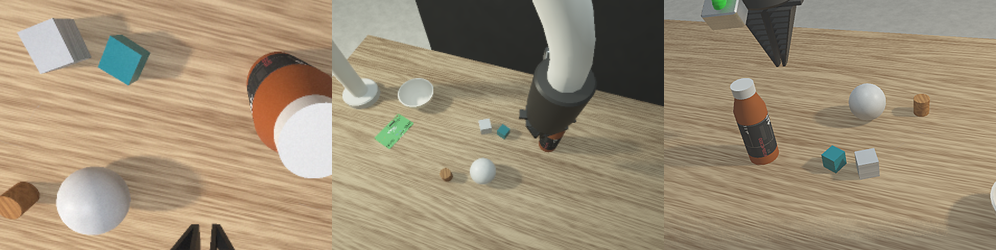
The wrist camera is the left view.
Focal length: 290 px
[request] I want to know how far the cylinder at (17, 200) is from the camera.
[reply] Roughly 26.9 centimeters.
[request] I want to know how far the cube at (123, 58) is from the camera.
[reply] Roughly 21.2 centimeters.
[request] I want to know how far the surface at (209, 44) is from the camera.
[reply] Roughly 21.8 centimeters.
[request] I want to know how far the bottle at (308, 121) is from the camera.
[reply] Roughly 9.8 centimeters.
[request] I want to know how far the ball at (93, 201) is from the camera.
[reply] Roughly 22.1 centimeters.
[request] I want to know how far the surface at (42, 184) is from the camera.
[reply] Roughly 29.0 centimeters.
